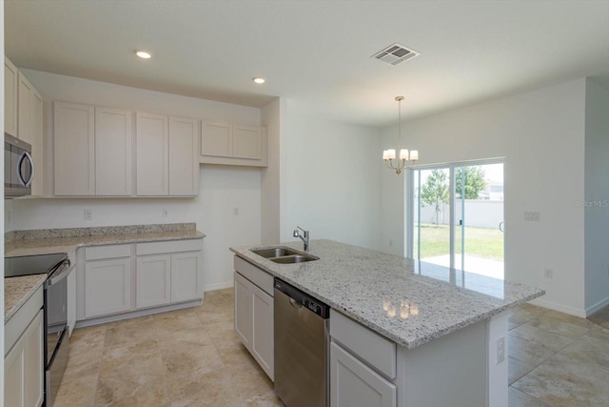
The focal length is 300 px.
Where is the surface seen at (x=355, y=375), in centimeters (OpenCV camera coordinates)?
(23, 77, 133)

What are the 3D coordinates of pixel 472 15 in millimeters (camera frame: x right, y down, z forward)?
(1270, -1417, 2254)

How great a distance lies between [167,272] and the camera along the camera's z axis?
351 cm

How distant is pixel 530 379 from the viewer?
229 cm

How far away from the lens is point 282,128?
13.7ft

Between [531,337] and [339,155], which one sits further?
[339,155]

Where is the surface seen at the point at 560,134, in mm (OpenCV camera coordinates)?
(3090, -826, 3592)

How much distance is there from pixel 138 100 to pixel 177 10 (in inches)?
78.9

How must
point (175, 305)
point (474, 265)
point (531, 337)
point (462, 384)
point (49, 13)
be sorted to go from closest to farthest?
point (462, 384) → point (49, 13) → point (531, 337) → point (175, 305) → point (474, 265)

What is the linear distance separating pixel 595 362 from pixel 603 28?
2.76m

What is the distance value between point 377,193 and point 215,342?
13.8ft

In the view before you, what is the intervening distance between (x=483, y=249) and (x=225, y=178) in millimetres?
4058

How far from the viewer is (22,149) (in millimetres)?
1954

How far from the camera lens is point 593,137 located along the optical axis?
354cm

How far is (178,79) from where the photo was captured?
3504 mm

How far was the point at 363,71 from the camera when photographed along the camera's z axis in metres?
3.28

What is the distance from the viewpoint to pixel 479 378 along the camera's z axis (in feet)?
4.56

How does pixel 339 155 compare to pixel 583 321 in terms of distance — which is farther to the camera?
pixel 339 155

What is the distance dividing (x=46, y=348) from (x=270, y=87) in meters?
3.27

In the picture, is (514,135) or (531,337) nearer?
(531,337)

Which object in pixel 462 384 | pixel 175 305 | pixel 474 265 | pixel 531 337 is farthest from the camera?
pixel 474 265

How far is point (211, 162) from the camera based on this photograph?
4.05m

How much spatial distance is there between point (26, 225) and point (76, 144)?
104cm
